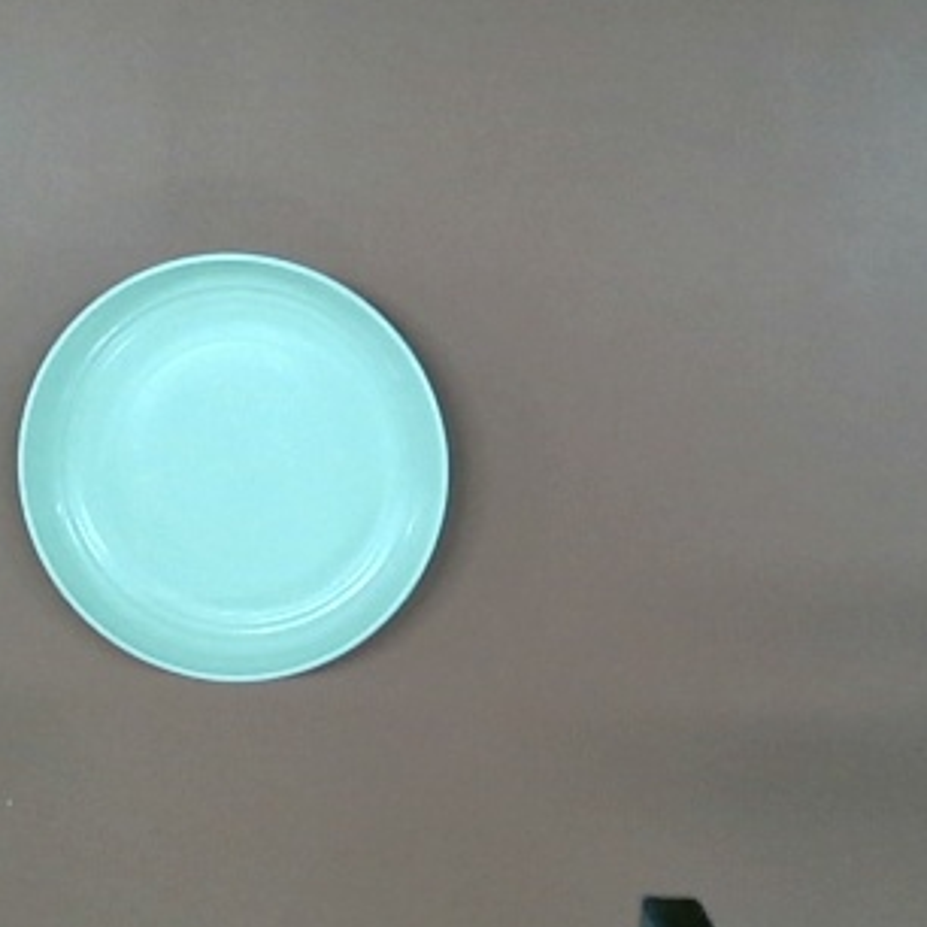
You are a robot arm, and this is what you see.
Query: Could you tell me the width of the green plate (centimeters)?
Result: around 19.8 cm
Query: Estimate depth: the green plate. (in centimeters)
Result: around 55.7 cm
